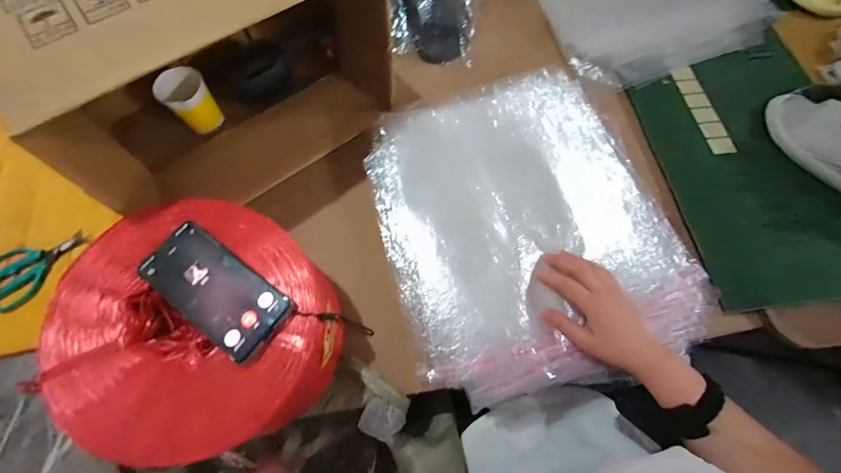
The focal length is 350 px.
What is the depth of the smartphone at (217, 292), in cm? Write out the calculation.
Edge pixels: (162, 242), (271, 337)
Actual span across the view ≈ 15.0 cm
Span in the image = sqrt((271 - 162)^2 + (337 - 242)^2) = 145 px
Depth = focal length * actual span / span in the image = 350 * 15.0 / 145 = 36.2 cm
